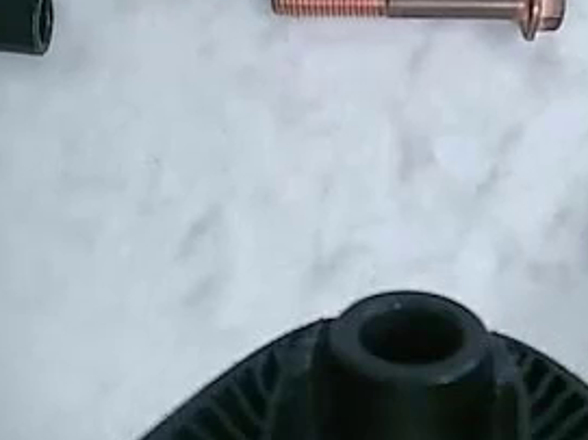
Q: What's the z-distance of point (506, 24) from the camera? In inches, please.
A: 9.7
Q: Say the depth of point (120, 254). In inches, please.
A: 10.0
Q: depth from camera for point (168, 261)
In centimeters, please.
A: 25.5
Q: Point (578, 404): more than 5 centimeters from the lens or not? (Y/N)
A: Y
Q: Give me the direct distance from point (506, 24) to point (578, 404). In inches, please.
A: 6.2
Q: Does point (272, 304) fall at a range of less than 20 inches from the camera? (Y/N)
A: Y
